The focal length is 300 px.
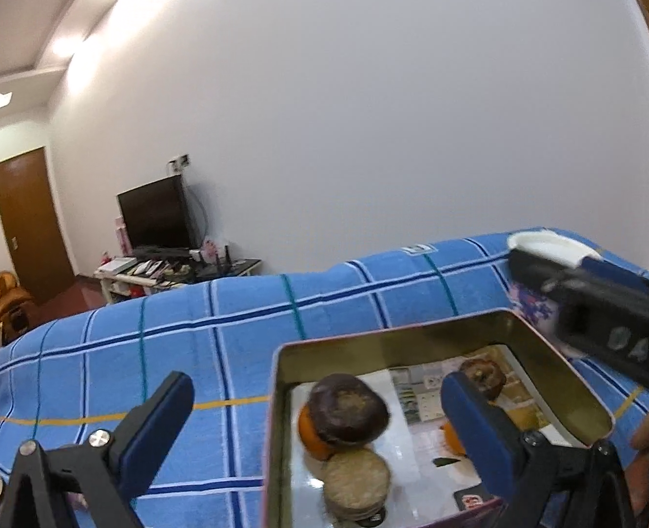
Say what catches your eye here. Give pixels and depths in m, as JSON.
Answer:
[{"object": "metal tin", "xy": [564, 361], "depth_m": 0.146}]

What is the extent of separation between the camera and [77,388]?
205 millimetres

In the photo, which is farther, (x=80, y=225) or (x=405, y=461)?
(x=80, y=225)

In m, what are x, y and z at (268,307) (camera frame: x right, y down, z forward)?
(-0.052, 0.040, 0.273)

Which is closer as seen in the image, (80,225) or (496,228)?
(496,228)

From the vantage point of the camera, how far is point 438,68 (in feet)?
2.943

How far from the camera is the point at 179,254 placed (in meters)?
1.602

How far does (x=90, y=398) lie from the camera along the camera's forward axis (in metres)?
0.201

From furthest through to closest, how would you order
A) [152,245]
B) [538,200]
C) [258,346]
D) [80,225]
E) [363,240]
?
[80,225]
[152,245]
[363,240]
[538,200]
[258,346]

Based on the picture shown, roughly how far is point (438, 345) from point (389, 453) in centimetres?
10.1

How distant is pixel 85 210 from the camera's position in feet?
7.944

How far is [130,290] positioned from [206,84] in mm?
1439

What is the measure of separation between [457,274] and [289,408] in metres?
0.218

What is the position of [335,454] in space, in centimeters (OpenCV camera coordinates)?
(0.6, 9.8, 13.2)

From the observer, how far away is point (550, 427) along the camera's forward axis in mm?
143

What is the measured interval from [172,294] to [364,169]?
1049mm

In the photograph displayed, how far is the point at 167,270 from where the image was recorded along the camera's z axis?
1546mm

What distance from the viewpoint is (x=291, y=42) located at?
107.5 cm
